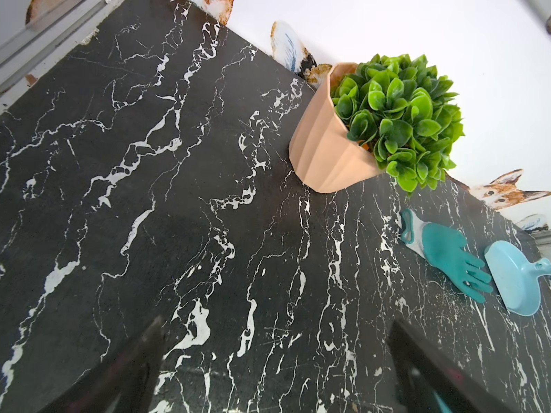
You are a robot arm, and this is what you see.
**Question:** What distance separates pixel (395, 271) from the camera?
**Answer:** 15 in

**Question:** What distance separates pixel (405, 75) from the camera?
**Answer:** 9 in

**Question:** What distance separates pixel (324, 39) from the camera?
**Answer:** 16 in

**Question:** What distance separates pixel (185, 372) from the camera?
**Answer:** 8 in

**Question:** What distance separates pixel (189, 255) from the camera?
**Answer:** 10 in

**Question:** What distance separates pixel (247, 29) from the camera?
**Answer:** 16 in

